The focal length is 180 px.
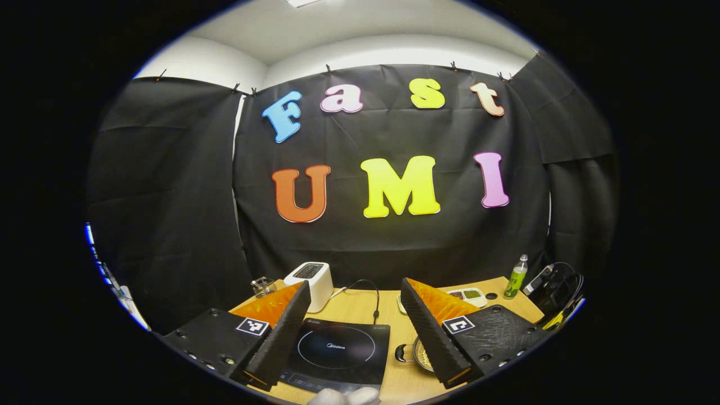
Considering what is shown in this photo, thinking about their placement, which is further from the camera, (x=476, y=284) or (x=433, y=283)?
(x=433, y=283)

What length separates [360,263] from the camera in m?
0.797

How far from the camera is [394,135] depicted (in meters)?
0.785

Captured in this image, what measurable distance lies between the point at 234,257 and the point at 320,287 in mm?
578

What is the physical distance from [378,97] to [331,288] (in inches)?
42.26

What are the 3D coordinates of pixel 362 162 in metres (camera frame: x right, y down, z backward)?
(0.019, -0.221, -0.807)

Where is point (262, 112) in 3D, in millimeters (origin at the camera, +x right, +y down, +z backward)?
(-610, -675, -887)

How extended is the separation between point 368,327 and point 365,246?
1.394 ft

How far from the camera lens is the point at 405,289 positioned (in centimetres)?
13.8

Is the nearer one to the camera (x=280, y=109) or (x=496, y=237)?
(x=496, y=237)

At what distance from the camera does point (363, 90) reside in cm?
79.2

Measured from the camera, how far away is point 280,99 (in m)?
0.865

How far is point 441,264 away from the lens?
2.416 ft

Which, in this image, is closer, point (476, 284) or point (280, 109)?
point (476, 284)

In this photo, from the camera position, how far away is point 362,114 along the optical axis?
2.632 feet

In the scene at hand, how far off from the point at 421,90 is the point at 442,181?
583mm

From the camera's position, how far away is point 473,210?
2.297 feet

